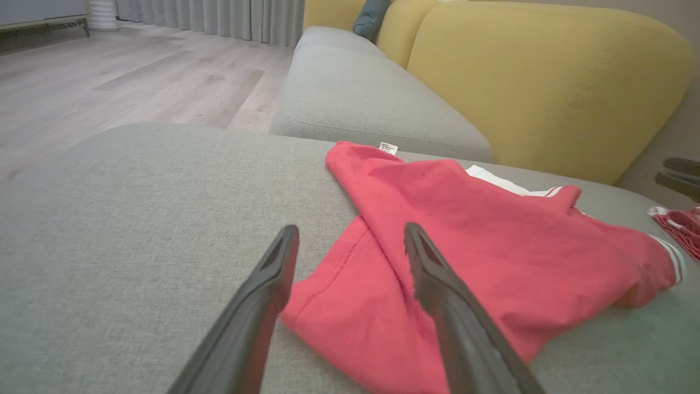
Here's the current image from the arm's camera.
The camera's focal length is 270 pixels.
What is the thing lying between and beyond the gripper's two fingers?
It's a piece of red fabric with white trim, probably a garment.
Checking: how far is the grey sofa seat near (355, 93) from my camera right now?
From the look of it, the grey sofa seat near (355, 93) is 0.689 m from the camera.
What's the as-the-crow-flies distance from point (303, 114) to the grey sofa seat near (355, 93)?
Point (303, 114) and the grey sofa seat near (355, 93) are 0.179 m apart.
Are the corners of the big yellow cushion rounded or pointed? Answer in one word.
Rounded
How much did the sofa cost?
The photo doesn't show what the sofa cost, so I can't tell.
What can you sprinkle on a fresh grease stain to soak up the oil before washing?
Baking soda or cornstarch
